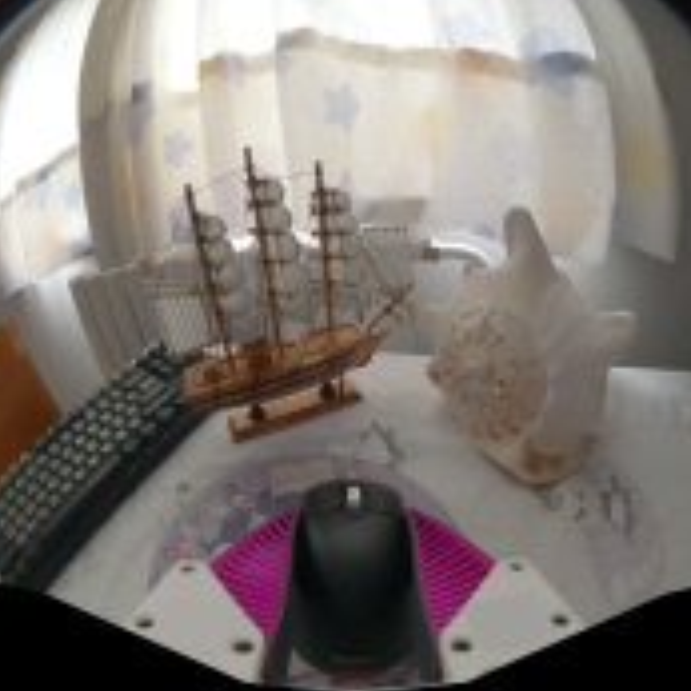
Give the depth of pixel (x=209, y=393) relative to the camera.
In this image, the depth of pixel (x=209, y=393) is roughly 26.3cm.

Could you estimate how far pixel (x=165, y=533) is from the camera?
In this image, the depth of pixel (x=165, y=533) is roughly 21.3cm.

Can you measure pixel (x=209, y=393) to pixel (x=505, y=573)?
The distance separating pixel (x=209, y=393) and pixel (x=505, y=573) is roughly 24.3cm.

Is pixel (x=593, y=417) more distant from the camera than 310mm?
no

